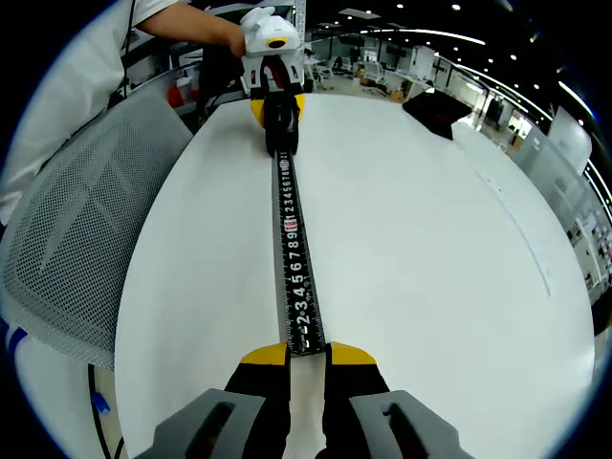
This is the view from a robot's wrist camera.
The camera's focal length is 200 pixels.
Q1. the tape measure @ (296, 289), width
Report lengths in cm. Number only.
A1. 2.8

